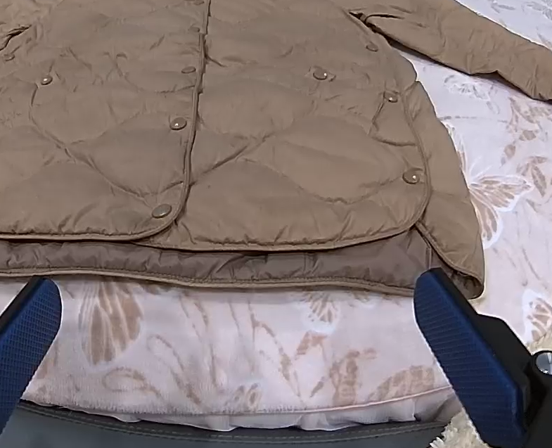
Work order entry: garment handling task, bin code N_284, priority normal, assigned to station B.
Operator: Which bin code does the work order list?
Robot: N_284
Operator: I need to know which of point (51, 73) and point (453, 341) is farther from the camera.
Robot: My answer is point (51, 73).
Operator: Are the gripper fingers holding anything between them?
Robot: No, they're open and empty.
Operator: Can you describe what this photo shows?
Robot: A brown quilted jacket with snap buttons is spread out on a pale fabric cover with a tan pattern of butterflies and leaves. Two dark blue and black gripper fingers reach in from the lower left and lower right. A dark grey surface shows along the bottom edge.
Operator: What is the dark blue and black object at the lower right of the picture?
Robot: It is one of the gripper's fingers.
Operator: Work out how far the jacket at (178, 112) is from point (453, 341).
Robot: Estimated: 11.3 inches.
